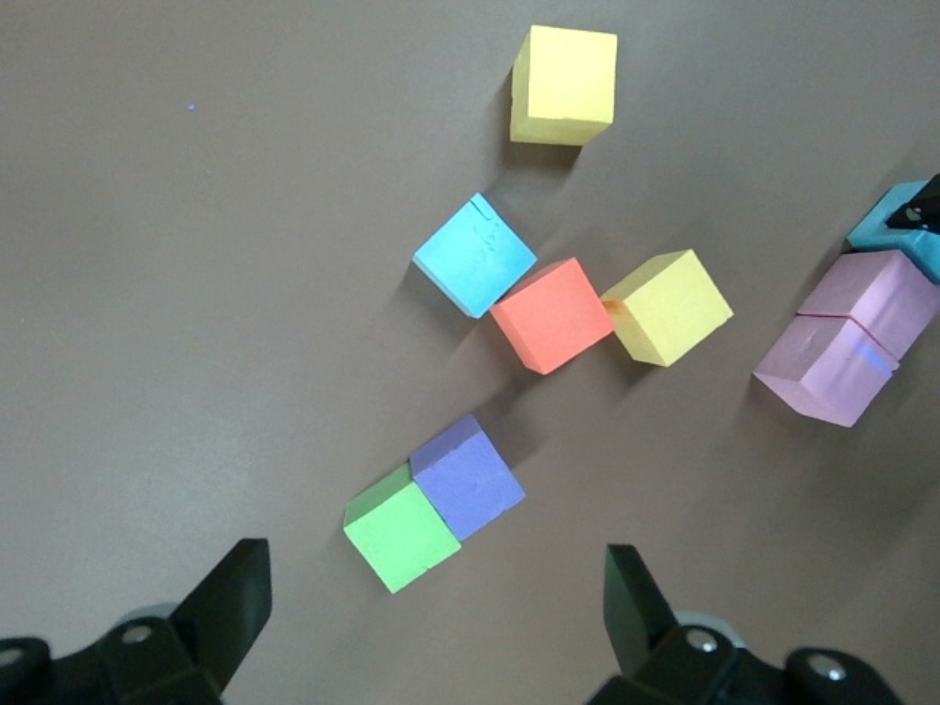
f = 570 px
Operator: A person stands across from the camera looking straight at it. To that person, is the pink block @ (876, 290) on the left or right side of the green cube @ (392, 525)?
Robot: left
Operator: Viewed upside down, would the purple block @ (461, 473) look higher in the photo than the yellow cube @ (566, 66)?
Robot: yes
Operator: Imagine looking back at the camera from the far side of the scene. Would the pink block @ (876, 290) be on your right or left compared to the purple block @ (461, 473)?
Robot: left
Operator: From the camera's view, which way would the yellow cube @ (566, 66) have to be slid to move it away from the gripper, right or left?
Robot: right
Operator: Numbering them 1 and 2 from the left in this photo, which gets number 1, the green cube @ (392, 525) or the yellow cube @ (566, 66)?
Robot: the green cube
